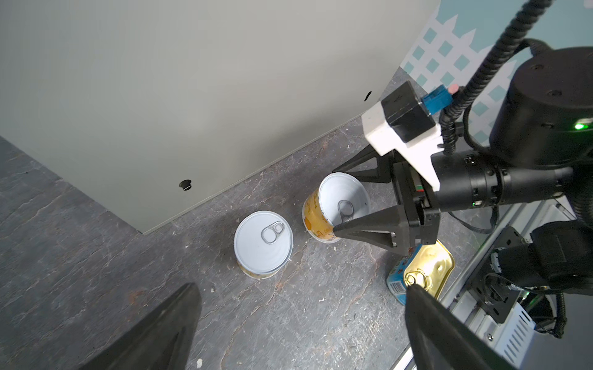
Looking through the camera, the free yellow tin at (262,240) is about 10.5 inches away.
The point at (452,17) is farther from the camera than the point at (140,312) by 11.9 inches.
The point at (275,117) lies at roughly 11.2 inches from the camera.
